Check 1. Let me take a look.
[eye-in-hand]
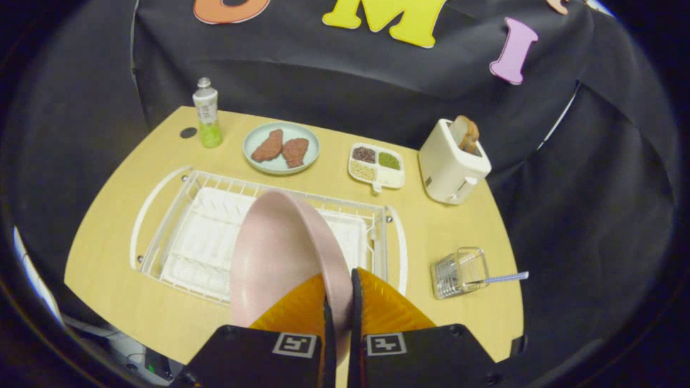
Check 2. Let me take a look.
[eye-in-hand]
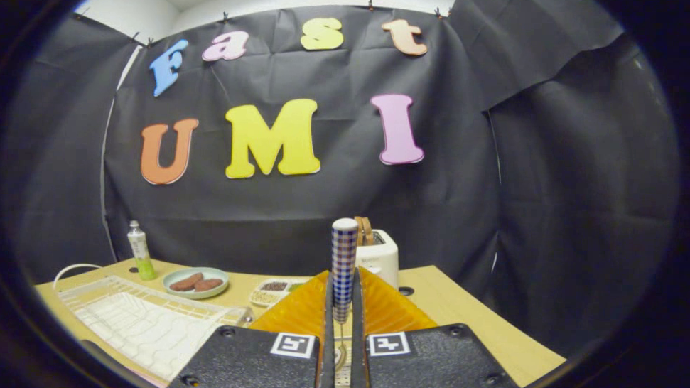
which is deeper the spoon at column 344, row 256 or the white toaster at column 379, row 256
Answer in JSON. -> {"estimate": "white toaster"}
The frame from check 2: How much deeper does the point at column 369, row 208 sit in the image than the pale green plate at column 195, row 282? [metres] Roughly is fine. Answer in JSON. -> {"estimate_m": 0.27}
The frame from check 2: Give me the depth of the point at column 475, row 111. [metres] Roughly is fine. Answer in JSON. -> {"estimate_m": 0.78}
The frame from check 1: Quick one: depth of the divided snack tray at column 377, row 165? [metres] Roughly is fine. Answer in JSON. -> {"estimate_m": 0.64}
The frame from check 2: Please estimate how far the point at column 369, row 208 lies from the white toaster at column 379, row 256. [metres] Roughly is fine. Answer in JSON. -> {"estimate_m": 0.38}
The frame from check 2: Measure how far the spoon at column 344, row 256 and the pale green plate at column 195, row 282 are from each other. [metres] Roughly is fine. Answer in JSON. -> {"estimate_m": 0.65}
